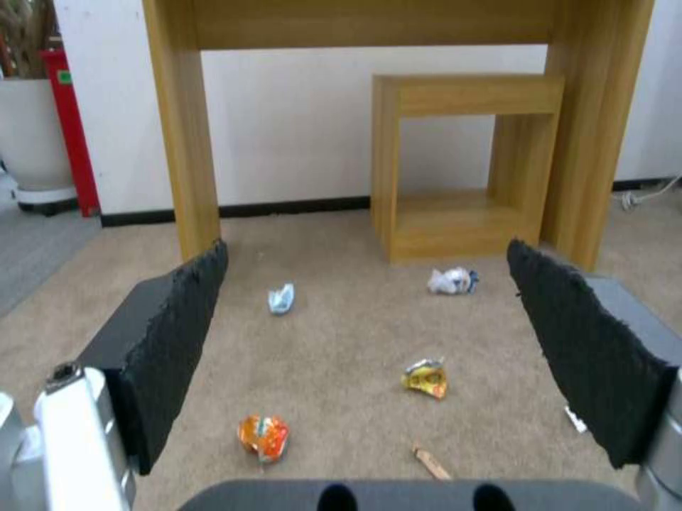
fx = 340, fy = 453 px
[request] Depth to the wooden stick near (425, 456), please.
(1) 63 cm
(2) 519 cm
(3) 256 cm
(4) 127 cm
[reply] 1
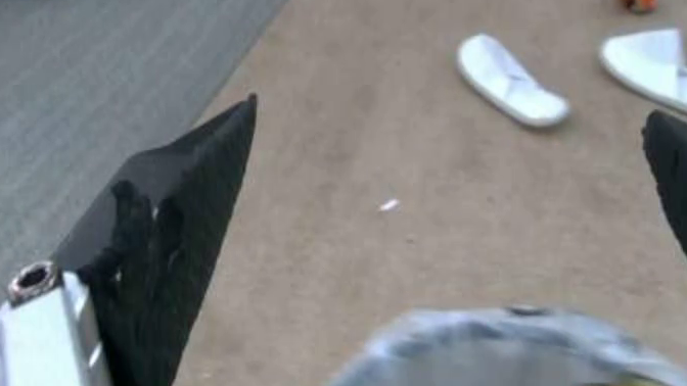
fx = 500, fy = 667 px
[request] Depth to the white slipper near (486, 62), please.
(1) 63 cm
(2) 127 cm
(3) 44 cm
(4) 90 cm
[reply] 4
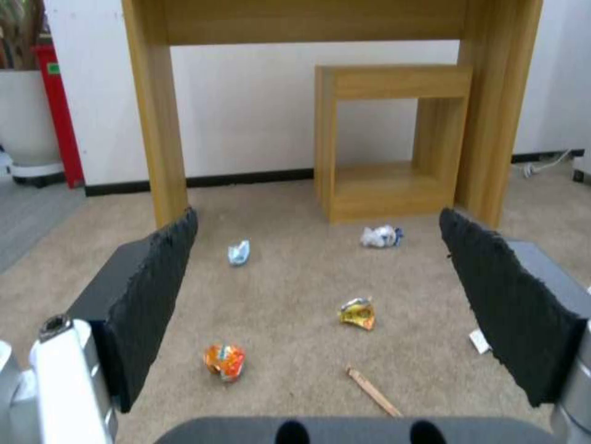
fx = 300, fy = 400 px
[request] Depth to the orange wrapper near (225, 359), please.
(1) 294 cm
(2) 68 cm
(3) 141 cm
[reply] 2
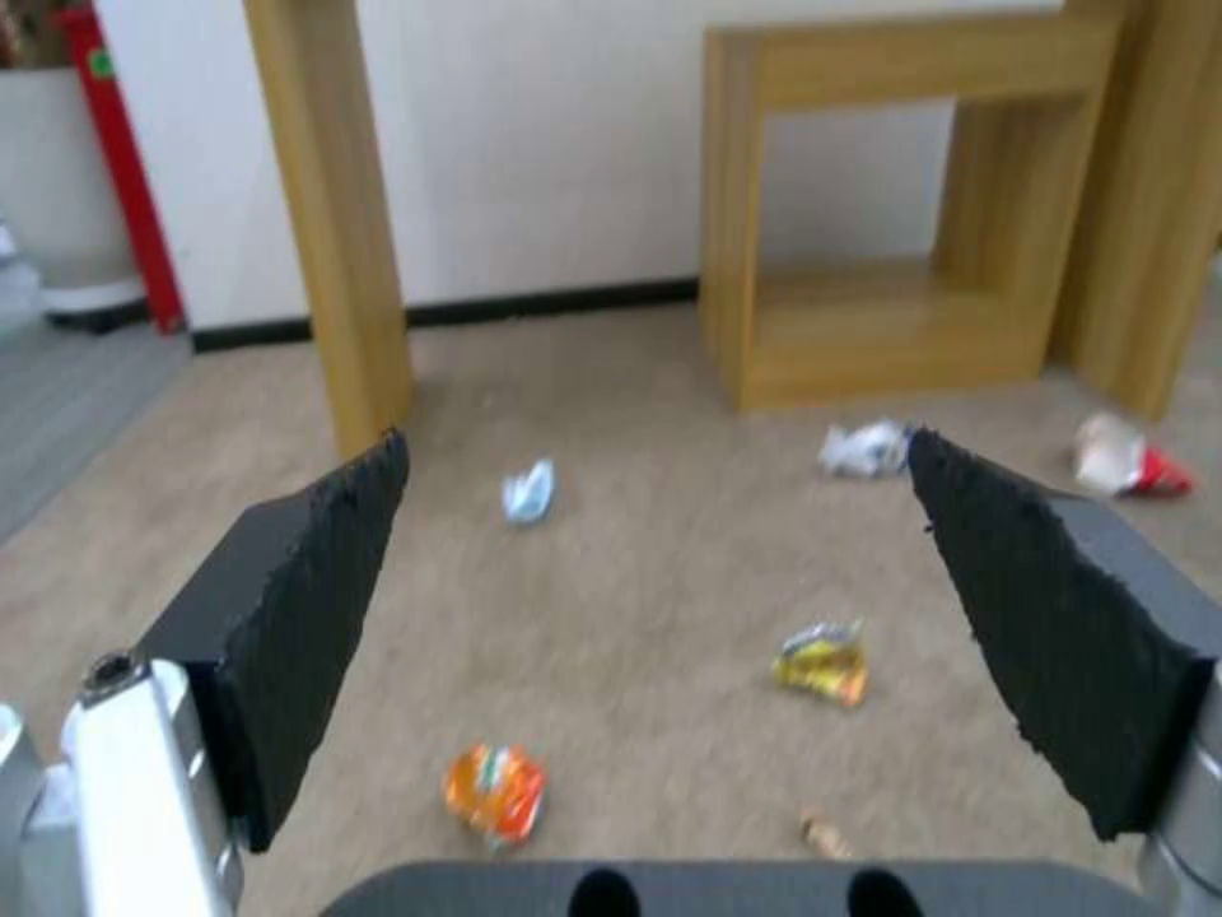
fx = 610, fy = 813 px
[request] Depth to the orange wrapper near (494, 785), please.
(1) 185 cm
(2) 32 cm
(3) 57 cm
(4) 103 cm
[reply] 3
